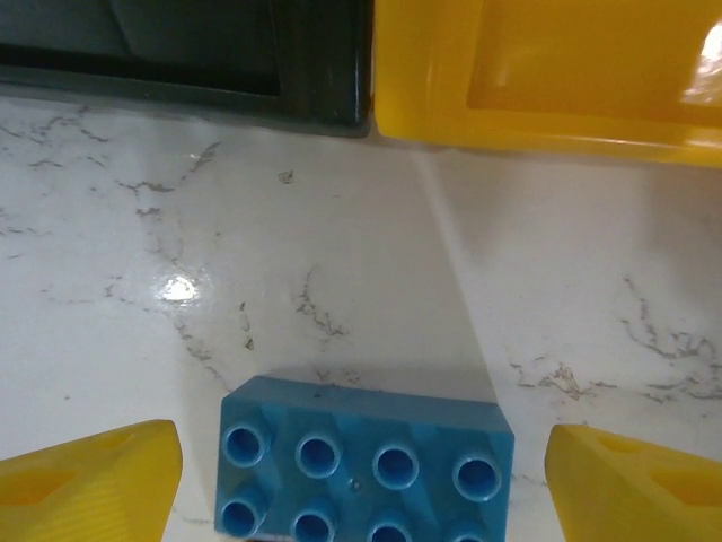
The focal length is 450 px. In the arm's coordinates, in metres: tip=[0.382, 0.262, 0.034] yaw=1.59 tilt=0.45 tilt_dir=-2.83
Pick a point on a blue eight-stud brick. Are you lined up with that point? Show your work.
Blue eight-stud brick: at (368, 463)
Where the gripper would land: (363, 446)
Gap right in the image ≈ 0.001 m
Gap up in the image ≈ -0.003 m
Image right, in the arm's axes = (cos(yaw), sin(yaw)) = (cos(1.59), sin(1.59)) = (-0.019, 1.000)
Image up, in the arm's axes = (-sin(yaw), cos(yaw)) = (-1.000, -0.019)
Move = gap right · image right + gap up · image up = 0.001 · (-0.019, 1.000) + (-0.003) · (-1.000, -0.019) = (0.003, 0.001) m
Target = tip + move = (0.382, 0.262) + (0.003, 0.001) = (0.385, 0.263) m
Length of the move = √(0.003² + 0.001²) = 0.003 m
Lined up (within 0.02 m)? 0.003 < 0.02, so yes
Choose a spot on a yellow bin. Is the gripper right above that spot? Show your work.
Yellow bin: at (428, 68)
Where the gripper would land: (363, 446)
Gap right in the image ≈ 0.013 m
Gap up in the image ≈ 0.067 m
Image right, in the arm's axes = (cos(yaw), sin(yaw)) = (cos(1.59), sin(1.59)) = (-0.019, 1.000)
Image up, in the arm's axes = (-sin(yaw), cos(yaw)) = (-1.000, -0.019)
Move = gap right · image right + gap up · image up = 0.013 · (-0.019, 1.000) + 0.067 · (-1.000, -0.019) = (-0.067, 0.012) m
Target = tip + move = (0.382, 0.262) + (-0.067, 0.012) = (0.315, 0.274) m
Length of the move = √((-0.067)² + 0.012²) = 0.068 m
Lined up (within 0.02 m)? 0.068 ≥ 0.02, so no
